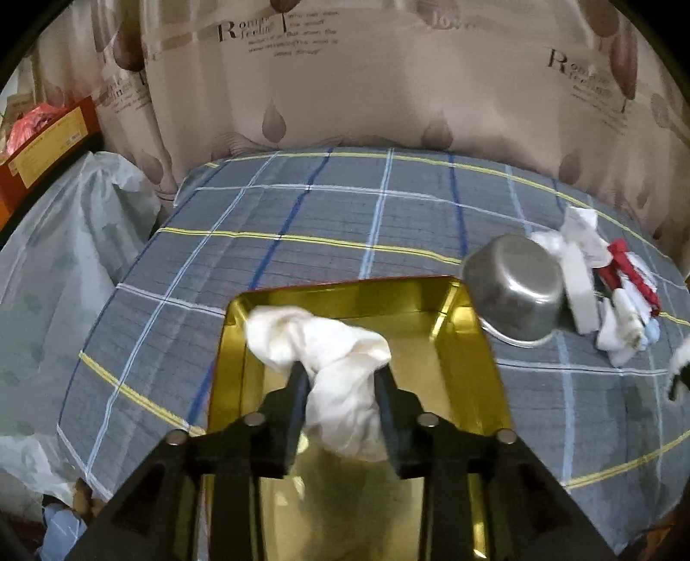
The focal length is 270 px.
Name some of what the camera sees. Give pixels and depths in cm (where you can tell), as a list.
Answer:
- gold tin tray (456,357): 17.8 cm
- upturned steel bowl (517,289): 18.6 cm
- cream cloth (327,349): 11.7 cm
- white block (579,293)

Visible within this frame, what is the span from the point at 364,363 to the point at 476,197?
0.327 m

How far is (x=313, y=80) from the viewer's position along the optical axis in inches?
12.21

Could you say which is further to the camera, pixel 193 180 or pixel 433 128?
pixel 193 180

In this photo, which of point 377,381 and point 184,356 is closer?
point 377,381

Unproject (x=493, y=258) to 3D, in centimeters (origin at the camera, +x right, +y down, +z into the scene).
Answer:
(13.6, -3.5, 20.6)

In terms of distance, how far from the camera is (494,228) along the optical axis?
0.936 feet

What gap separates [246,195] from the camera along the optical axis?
35.3cm

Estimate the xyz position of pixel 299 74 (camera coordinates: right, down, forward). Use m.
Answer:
(-0.064, -0.351, 0.303)

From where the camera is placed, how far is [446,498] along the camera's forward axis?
1.78 inches

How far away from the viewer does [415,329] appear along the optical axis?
0.208m

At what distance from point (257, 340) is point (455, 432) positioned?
101 mm

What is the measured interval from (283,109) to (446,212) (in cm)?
32.8

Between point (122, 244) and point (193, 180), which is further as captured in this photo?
point (122, 244)

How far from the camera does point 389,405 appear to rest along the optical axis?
8.8cm

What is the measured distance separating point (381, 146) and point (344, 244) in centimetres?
24.3

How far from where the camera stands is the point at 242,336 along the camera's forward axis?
0.629 feet

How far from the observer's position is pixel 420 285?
18.8 centimetres
